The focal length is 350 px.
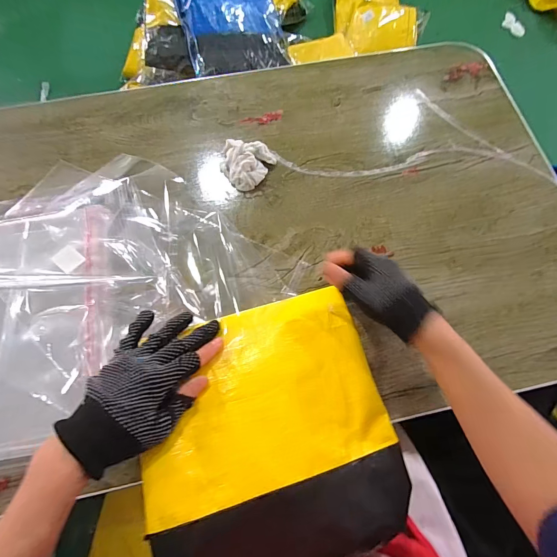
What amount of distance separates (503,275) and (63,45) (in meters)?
1.687

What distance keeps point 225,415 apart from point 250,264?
0.209m

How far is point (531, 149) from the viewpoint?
1.833 feet

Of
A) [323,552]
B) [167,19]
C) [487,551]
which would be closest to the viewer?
[323,552]

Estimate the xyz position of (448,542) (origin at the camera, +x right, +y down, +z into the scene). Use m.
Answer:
(0.190, 0.295, 0.386)

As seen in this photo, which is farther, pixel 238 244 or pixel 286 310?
pixel 238 244

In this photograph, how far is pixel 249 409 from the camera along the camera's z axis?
338 millimetres

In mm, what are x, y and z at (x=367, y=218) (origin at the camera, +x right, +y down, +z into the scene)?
(132, -90, 512)

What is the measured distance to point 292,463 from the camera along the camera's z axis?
1.041ft

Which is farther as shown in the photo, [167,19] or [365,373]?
[167,19]

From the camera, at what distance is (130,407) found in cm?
29.4

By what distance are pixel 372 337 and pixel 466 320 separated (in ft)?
0.438

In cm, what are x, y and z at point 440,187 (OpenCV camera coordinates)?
(25.0, -14.1, 53.1)

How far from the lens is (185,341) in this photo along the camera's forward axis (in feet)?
1.162

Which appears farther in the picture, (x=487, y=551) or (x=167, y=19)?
(x=167, y=19)

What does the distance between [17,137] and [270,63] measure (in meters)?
0.557

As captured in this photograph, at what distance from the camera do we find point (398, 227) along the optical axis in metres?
0.508

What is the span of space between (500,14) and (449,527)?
5.770ft

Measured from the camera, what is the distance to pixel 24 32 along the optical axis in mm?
1247

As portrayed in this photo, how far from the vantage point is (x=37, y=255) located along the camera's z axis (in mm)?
472

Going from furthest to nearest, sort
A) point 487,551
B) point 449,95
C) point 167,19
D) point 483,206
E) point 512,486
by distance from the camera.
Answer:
point 167,19 > point 449,95 > point 483,206 > point 487,551 > point 512,486

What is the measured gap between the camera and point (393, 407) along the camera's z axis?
0.424 metres

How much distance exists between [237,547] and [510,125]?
0.696m
